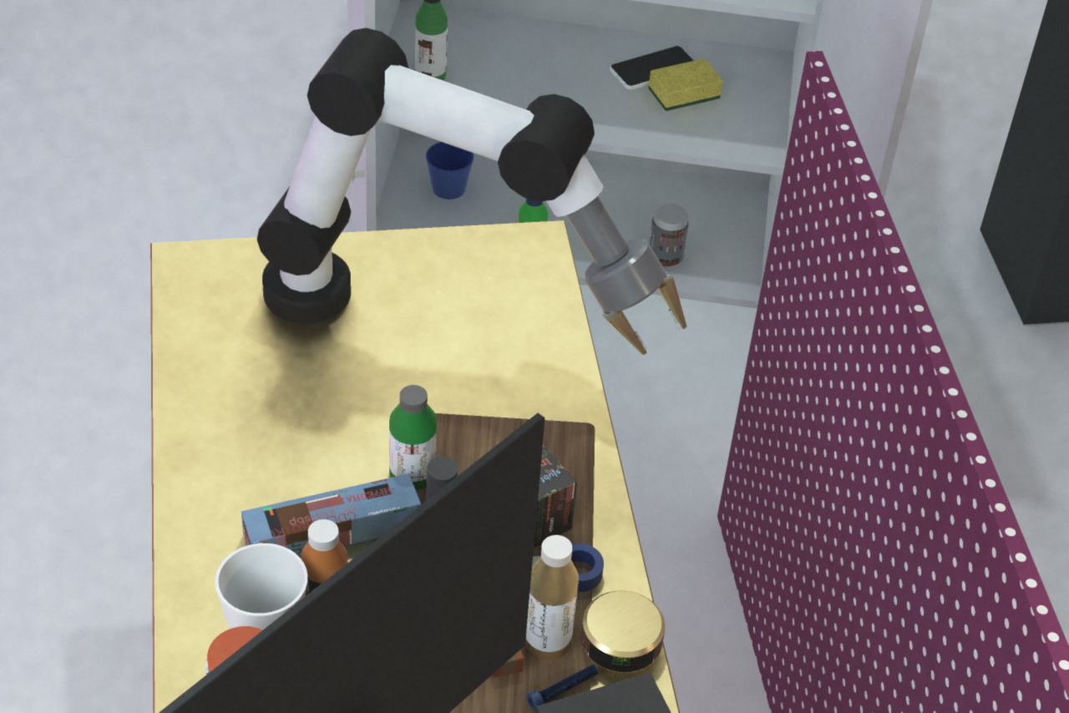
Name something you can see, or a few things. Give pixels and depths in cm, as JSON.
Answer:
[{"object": "bottle", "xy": [552, 600], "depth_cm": 188.1}, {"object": "box", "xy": [341, 506], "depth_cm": 202.8}]

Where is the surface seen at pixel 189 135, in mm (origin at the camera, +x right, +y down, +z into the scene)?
(-638, -409, 3516)

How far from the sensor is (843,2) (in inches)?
107.07

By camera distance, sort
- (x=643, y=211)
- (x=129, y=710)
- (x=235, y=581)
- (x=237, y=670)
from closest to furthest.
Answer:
(x=237, y=670) < (x=235, y=581) < (x=129, y=710) < (x=643, y=211)

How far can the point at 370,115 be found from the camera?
202.0cm

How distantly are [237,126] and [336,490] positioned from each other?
164.1 centimetres

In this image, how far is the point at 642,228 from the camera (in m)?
3.379

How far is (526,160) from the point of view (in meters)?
2.034

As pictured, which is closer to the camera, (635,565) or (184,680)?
(184,680)

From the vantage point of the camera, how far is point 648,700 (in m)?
1.864

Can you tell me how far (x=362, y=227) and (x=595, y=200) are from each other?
0.886 m

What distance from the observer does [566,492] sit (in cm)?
202.1

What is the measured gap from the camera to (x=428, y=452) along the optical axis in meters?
2.069

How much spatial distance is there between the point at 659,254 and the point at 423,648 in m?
1.759

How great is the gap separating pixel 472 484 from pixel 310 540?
0.410 metres

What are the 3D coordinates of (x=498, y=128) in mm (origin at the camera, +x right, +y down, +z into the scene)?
(-39, -245, 2035)

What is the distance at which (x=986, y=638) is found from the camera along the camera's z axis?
72.58 inches

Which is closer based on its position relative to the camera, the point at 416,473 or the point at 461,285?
the point at 416,473
